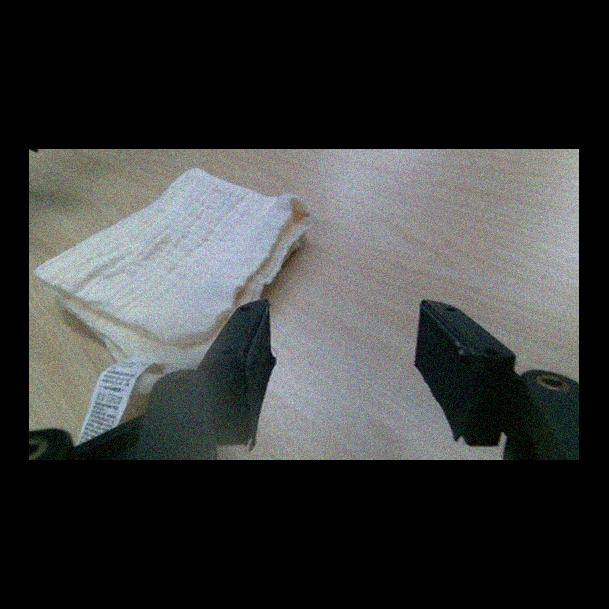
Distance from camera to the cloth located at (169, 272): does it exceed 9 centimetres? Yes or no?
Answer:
yes
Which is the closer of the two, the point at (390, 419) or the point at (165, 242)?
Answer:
the point at (390, 419)
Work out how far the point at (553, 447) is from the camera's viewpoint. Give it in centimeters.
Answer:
5.0 centimetres
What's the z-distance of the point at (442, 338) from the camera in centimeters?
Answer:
7.9 centimetres
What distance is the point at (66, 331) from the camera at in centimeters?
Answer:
21.8 centimetres
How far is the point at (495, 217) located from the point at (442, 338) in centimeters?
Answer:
18.9 centimetres
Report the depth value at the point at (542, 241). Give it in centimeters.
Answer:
20.1 centimetres
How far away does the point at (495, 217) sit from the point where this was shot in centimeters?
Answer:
22.1 centimetres
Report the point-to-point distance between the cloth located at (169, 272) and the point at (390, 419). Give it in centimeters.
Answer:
16.4 centimetres
